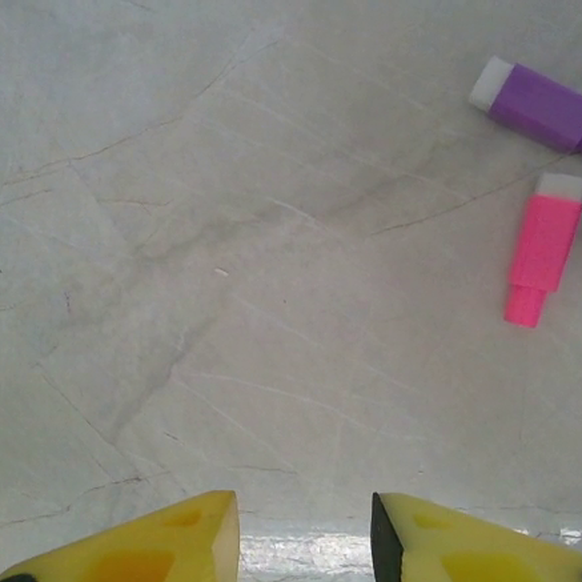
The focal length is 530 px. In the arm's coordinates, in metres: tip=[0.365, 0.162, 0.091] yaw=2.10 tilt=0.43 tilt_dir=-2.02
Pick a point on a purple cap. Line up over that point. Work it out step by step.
Purple cap: at (548, 109)
Spot straight below the gripper: (364, 406)
Gap right in the picture ~ 0.049 m
Gap up in the picture ~ 0.084 m
Picture right, in the arm's axes = (cos(yaw), sin(yaw)) = (cos(2.10), sin(2.10)) = (-0.505, 0.863)
Picture up, in the arm's axes = (-sin(yaw), cos(yaw)) = (-0.863, -0.505)
Move = gap right * picture right + gap up * picture up = 0.049 * (-0.505, 0.863) + 0.084 * (-0.863, -0.505) = (-0.097, 0.000) m
Target = tip + move = (0.365, 0.162) + (-0.097, 0.000) = (0.268, 0.162) m
Distance to move = sqrt((-0.097)**2 + 0.000**2) = 0.097 m
Lined up already (within 0.02 m)? 0.097 >= 0.02, so no
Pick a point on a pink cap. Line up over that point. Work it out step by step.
Pink cap: at (541, 253)
Spot straight below the gripper: (364, 406)
Gap right in the picture ~ 0.048 m
Gap up in the picture ~ 0.047 m
Picture right, in the arm's axes = (cos(yaw), sin(yaw)) = (cos(2.10), sin(2.10)) = (-0.505, 0.863)
Picture up, in the arm's axes = (-sin(yaw), cos(yaw)) = (-0.863, -0.505)
Move = gap right * picture right + gap up * picture up = 0.048 * (-0.505, 0.863) + 0.047 * (-0.863, -0.505) = (-0.065, 0.018) m
Target = tip + move = (0.365, 0.162) + (-0.065, 0.018) = (0.300, 0.180) m
Distance to move = sqrt((-0.065)**2 + 0.018**2) = 0.067 m
Lined up already (within 0.02 m)? 0.067 >= 0.02, so no
